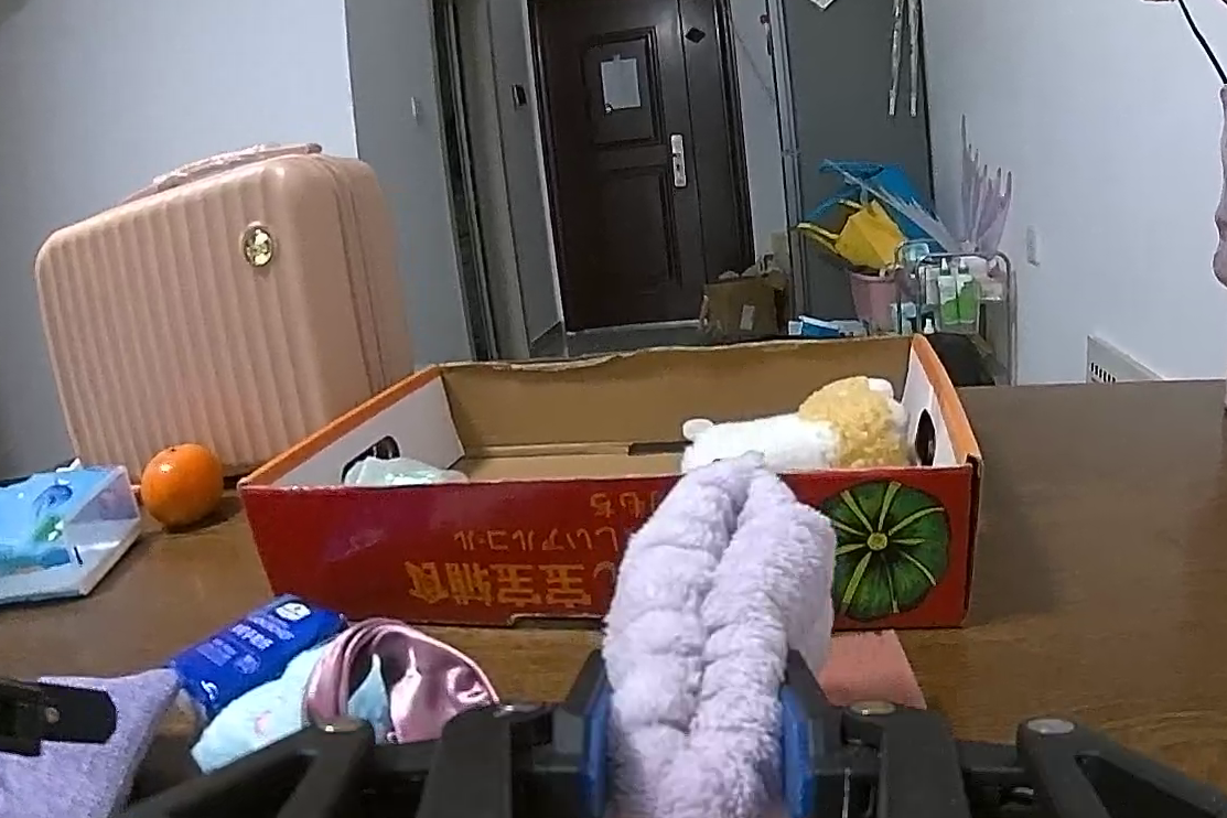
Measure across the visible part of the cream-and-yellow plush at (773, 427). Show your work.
Actual size: about 11.7 cm
Edge pixels: (684, 432), (906, 420)
Size in pixels = sqrt((906 - 684)^2 + (432 - 420)^2) = 222 px
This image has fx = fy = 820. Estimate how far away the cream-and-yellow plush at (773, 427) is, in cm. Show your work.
Depth = focal length * actual size / size in pixels = 820 * 11.7 / 222 = 43.2 cm
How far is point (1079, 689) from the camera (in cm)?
26.6
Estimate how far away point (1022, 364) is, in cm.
189.0
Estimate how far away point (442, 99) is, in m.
3.324
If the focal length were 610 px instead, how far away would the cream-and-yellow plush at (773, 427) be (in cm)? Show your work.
Depth = focal length * actual size / size in pixels = 610 * 11.7 / 222 = 32.1 cm
